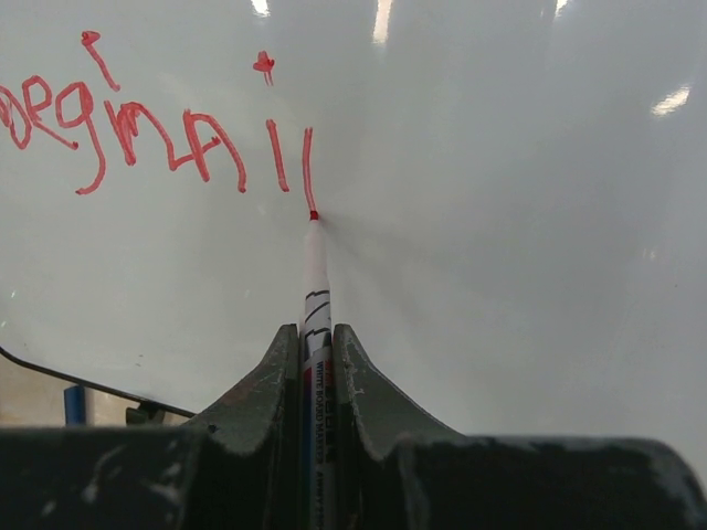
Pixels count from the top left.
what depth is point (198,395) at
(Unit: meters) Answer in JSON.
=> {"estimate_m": 0.275}
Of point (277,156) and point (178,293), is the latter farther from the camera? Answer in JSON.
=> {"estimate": true}
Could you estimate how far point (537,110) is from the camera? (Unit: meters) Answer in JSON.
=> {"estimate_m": 0.141}
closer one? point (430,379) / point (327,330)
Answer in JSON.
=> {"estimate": "point (327,330)"}
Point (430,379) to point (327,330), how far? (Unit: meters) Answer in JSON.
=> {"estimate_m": 0.104}
